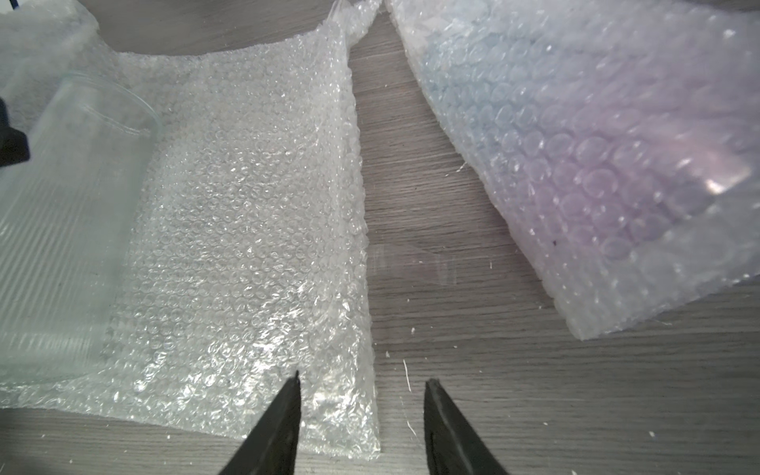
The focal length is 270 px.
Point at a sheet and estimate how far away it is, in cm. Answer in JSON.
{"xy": [247, 226], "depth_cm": 20.7}
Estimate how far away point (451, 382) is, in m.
0.156
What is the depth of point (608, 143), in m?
0.090
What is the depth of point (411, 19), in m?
0.175
